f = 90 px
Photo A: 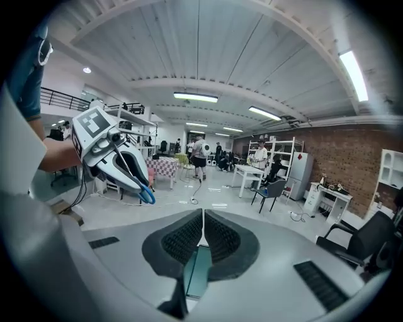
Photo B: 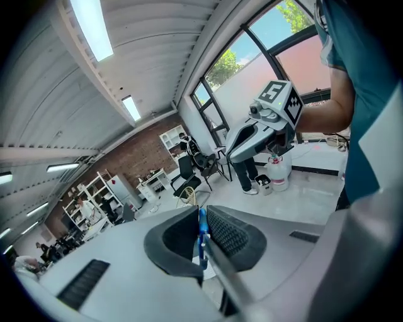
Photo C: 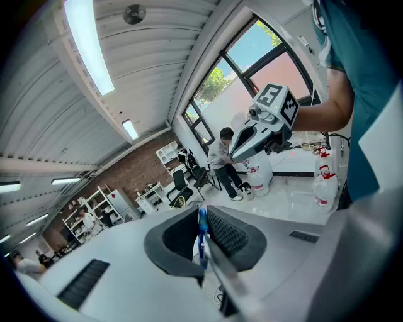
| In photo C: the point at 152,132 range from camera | 6.11 m |
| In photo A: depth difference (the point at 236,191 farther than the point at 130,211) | 2.09 m |
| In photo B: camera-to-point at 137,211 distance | 4.32 m |
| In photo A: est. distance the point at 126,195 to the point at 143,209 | 1.05 m |
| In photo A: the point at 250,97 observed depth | 3.23 m |
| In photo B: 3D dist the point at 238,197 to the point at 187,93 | 5.20 m |
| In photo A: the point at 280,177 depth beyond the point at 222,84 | 1.70 m |
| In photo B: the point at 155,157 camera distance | 5.75 m |
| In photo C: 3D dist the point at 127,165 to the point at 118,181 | 1.24 m |
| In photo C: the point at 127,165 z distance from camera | 5.36 m |
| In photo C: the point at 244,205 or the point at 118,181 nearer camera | the point at 244,205 |
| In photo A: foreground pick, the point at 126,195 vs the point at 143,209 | the point at 143,209 |
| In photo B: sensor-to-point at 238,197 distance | 2.39 m |
